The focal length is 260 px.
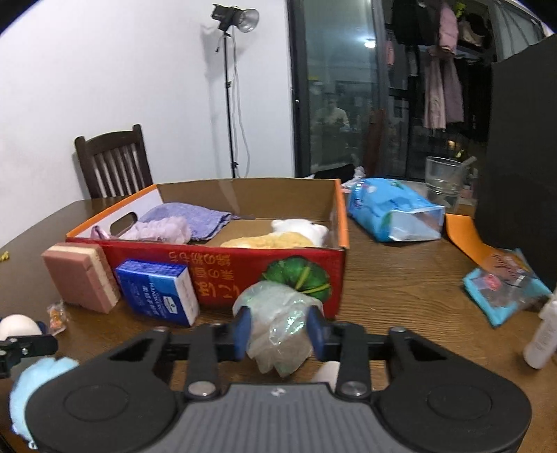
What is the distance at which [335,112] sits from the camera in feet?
5.41

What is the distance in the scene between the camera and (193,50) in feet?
4.12

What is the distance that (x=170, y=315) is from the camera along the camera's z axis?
20.9 cm

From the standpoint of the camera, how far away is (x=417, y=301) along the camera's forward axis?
227mm

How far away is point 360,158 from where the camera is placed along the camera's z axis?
1817mm

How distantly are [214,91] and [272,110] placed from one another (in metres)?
0.46

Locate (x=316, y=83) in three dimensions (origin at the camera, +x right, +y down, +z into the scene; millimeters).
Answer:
(260, -1197, 1541)

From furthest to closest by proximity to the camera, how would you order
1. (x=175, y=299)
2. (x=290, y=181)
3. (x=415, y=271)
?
(x=290, y=181)
(x=415, y=271)
(x=175, y=299)

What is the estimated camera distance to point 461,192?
378mm

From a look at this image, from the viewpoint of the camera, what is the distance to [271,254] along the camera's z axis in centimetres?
19.1

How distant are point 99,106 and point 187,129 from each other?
72.9 centimetres

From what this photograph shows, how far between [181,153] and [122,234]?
1.27 metres

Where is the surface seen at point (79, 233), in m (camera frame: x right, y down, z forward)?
(-0.259, -0.024, 0.262)

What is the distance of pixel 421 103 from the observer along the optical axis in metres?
2.34

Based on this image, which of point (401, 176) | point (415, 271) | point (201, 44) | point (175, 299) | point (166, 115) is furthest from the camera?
point (401, 176)

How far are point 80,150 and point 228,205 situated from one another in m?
0.72

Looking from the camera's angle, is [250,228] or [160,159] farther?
[160,159]

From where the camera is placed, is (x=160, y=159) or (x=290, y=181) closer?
(x=290, y=181)

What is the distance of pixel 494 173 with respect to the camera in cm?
31.1

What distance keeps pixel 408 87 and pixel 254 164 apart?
2223 mm

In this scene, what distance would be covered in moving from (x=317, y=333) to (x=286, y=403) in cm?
5.7

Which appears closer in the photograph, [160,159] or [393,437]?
[393,437]

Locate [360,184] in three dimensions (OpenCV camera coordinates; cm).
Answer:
(12.9, -10.7, 38.9)
